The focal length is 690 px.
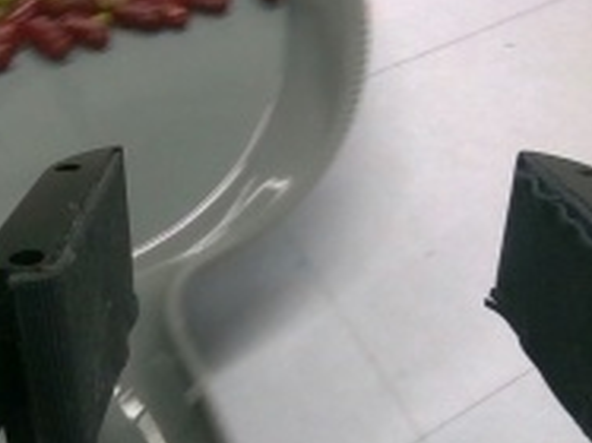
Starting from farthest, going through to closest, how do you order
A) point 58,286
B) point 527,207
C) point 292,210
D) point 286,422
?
point 292,210, point 286,422, point 527,207, point 58,286

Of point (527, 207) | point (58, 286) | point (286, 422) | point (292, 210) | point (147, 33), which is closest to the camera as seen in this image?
point (58, 286)

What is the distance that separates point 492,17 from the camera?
21.8 cm

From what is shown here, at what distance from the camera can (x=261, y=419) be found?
0.485 feet

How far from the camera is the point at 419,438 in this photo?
0.150 m

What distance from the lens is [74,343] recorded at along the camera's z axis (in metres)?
0.076

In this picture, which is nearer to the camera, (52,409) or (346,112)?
(52,409)

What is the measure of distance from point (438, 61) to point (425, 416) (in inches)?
4.19

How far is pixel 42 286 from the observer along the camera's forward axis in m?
0.073

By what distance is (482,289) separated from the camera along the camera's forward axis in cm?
17.0

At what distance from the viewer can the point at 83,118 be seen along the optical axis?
0.601 ft

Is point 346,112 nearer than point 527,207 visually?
No

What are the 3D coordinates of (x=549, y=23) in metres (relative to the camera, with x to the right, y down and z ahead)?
(0.079, -0.061, 0.220)

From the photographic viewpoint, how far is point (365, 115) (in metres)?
0.194

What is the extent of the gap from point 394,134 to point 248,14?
5.8cm

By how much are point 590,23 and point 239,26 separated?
0.110 meters

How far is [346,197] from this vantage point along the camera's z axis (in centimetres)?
18.0

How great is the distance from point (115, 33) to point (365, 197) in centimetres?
8.6

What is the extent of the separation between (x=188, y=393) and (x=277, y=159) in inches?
2.65

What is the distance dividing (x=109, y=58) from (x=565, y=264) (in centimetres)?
14.3

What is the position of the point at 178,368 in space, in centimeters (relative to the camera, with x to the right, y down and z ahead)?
(-2.6, 3.3, 15.1)

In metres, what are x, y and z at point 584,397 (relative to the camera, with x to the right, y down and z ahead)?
(0.037, 0.023, 0.089)
